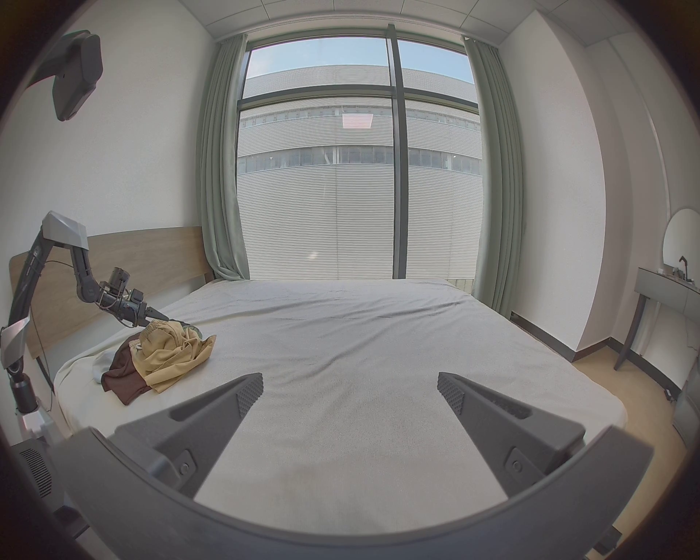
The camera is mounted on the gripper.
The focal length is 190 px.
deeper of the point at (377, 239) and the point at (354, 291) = point at (377, 239)
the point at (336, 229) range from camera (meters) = 1.53
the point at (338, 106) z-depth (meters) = 1.26
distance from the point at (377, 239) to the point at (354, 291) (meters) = 0.59
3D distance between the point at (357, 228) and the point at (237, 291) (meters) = 1.04
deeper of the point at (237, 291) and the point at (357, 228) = point at (357, 228)
